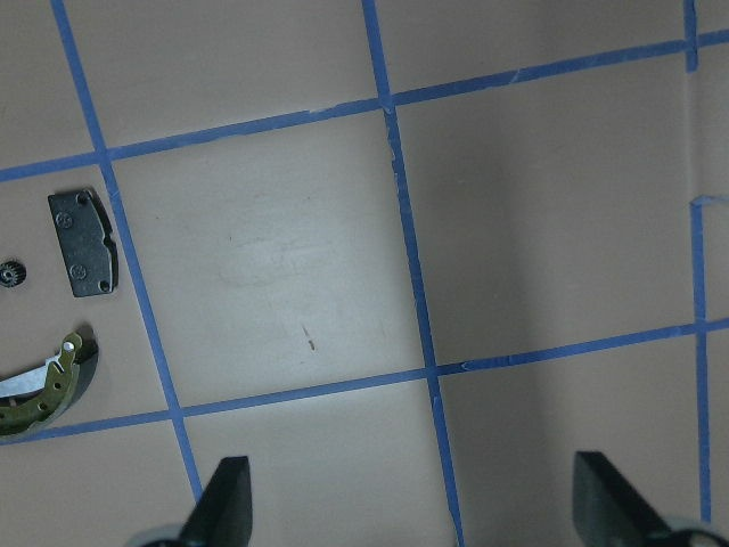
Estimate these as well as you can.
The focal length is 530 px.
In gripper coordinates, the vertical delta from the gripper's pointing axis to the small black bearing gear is 30 mm up.
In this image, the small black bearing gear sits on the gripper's left.
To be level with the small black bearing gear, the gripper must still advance 301 mm.
